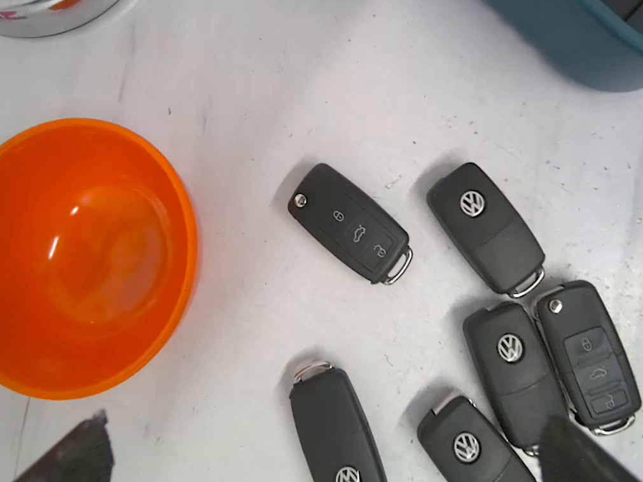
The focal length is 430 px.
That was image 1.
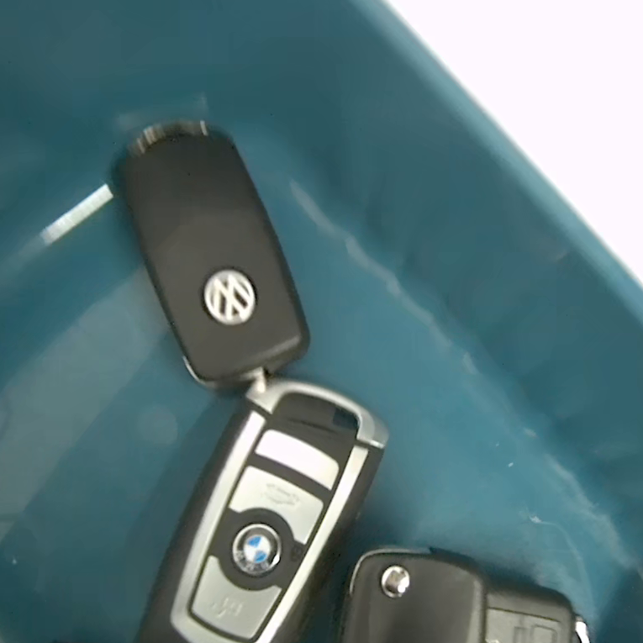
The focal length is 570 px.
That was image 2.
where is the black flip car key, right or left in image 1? Right
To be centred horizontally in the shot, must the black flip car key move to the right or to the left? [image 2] Right
